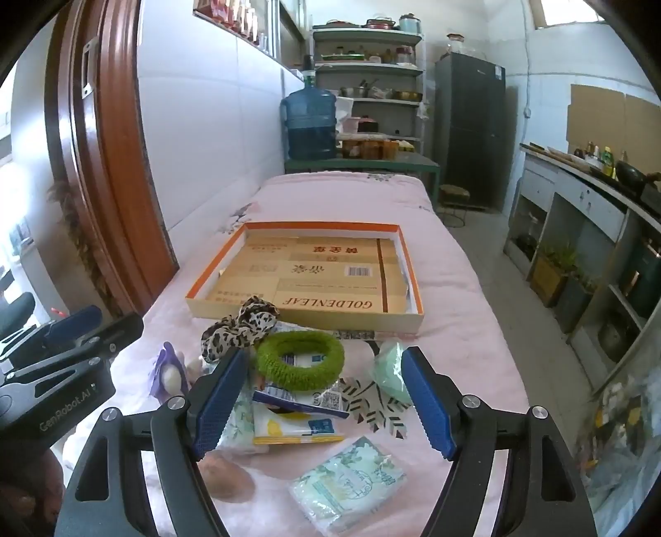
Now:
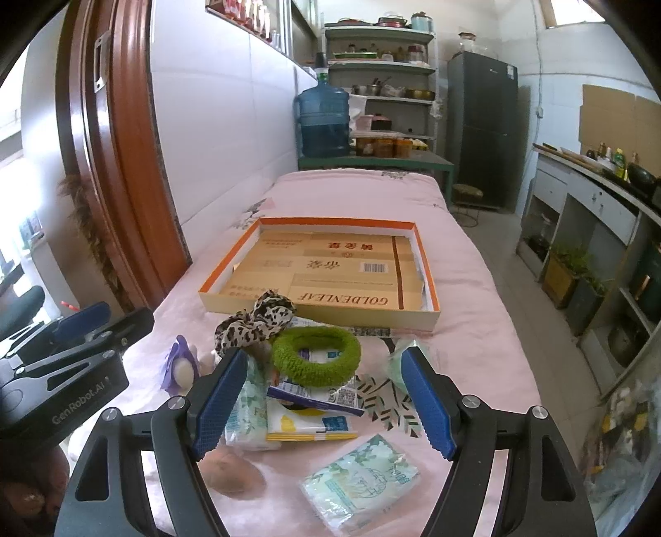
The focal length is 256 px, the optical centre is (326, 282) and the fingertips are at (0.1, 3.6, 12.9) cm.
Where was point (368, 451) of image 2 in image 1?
[354, 453]
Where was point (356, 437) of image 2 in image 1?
[343, 439]
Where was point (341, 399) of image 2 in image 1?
[326, 402]
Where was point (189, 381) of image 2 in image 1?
[177, 387]
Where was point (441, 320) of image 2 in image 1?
[425, 323]
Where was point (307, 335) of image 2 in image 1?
[291, 340]
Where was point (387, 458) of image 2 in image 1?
[373, 460]
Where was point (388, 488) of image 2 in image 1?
[374, 489]
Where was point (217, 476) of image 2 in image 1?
[208, 480]
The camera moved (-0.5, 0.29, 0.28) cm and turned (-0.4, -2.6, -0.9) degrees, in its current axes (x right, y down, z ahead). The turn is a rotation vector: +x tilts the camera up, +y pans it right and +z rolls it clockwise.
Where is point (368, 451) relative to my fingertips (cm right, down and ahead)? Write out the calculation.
In image 1: (354, 453)
Lens distortion: too large to triangulate
Estimated depth ≈ 15.9 cm
Right of the camera ≈ 3.2 cm
Down from the camera ≈ 12.6 cm
Offset = (right, down, depth) − fingertips = (3.2, 12.6, 15.9) − (0.1, 3.6, 12.9) = (3.1, 9.0, 3.0) cm
Would the fingertips close on that exact spot? no
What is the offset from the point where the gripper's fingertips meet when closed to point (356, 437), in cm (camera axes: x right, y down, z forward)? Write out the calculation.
In image 1: (343, 439)
Lens distortion: too large to triangulate
Estimated depth ≈ 18.9 cm
Right of the camera ≈ 2.6 cm
Down from the camera ≈ 13.3 cm
Offset = (right, down, depth) − fingertips = (2.6, 13.3, 18.9) − (0.1, 3.6, 12.9) = (2.5, 9.7, 6.0) cm
Would the fingertips close on that exact spot? no
